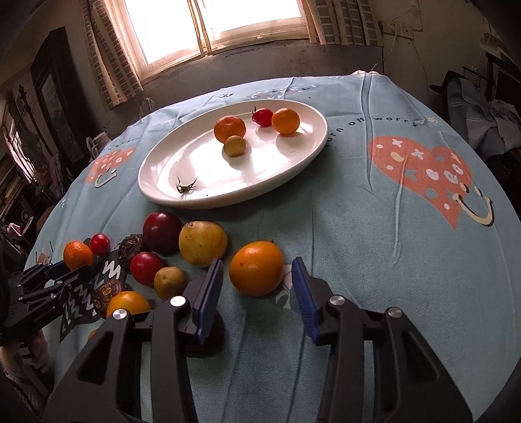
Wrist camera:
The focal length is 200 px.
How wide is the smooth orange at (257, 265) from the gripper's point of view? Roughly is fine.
3 centimetres
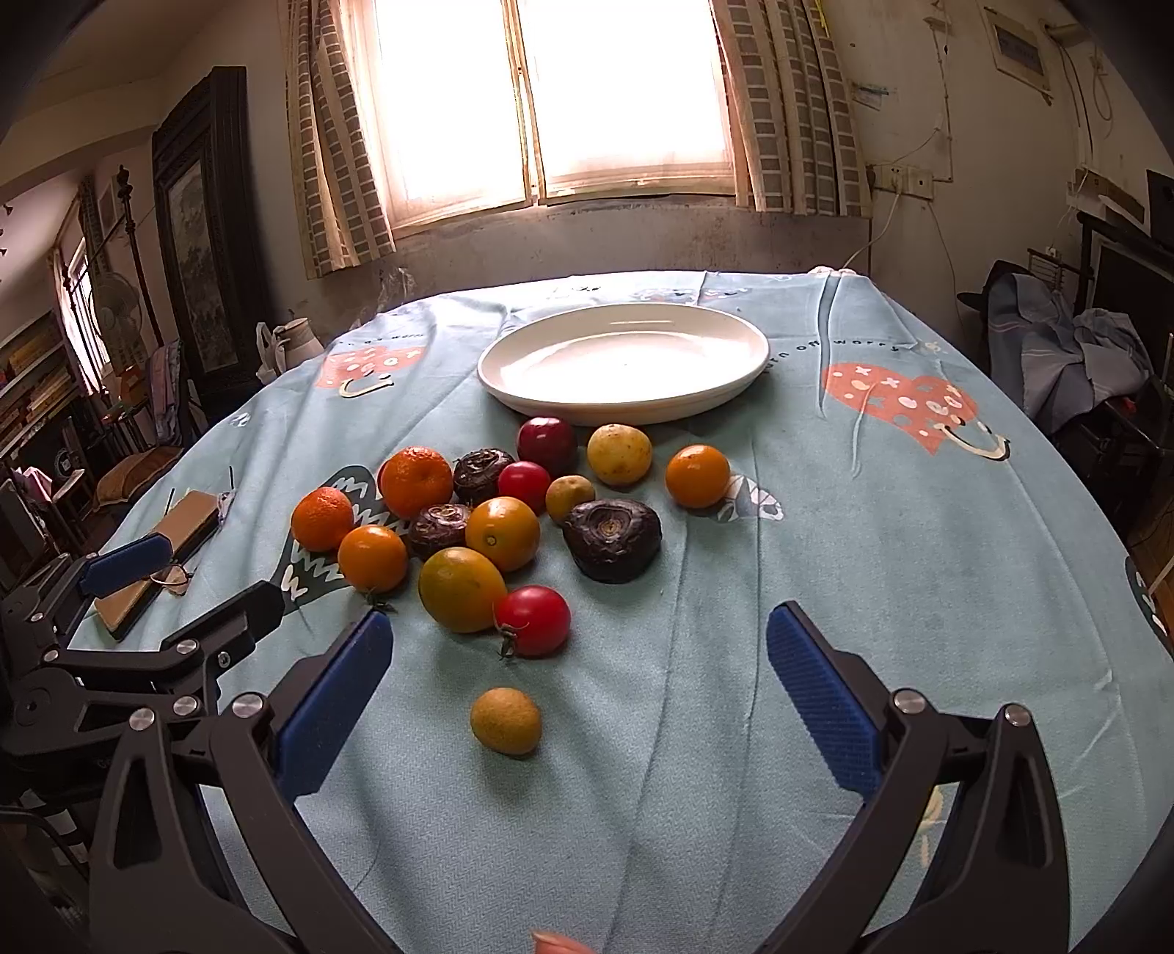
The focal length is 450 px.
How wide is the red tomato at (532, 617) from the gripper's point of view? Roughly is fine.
3 centimetres
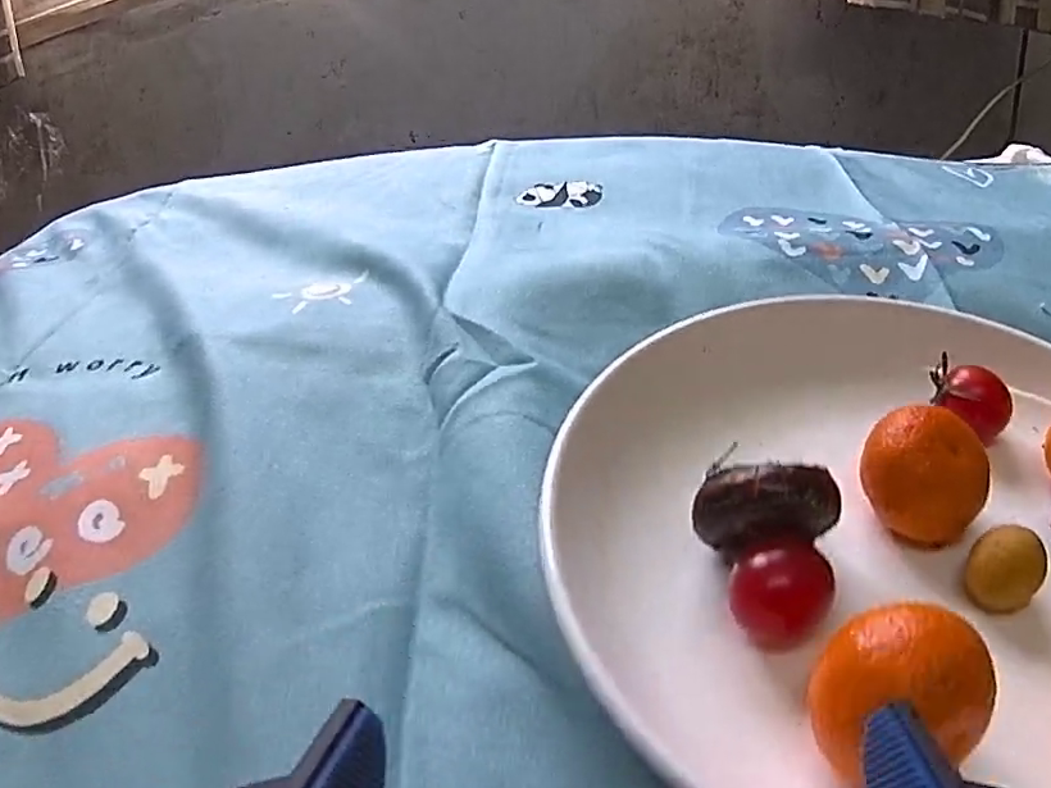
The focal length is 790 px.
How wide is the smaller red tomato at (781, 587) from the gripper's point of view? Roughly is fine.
3 centimetres
